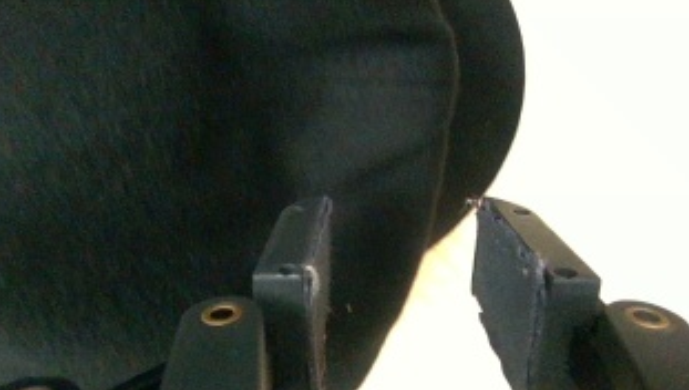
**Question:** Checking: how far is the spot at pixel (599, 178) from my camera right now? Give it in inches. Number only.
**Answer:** 12.0

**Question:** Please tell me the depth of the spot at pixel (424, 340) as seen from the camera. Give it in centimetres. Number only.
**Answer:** 30.5

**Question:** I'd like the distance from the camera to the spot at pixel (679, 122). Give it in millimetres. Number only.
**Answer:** 305

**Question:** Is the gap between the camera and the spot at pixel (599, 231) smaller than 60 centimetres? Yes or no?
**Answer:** Yes

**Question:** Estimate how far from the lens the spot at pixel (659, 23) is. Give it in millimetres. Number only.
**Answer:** 311

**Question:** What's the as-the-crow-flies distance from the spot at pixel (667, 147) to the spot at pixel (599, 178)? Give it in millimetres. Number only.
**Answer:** 49

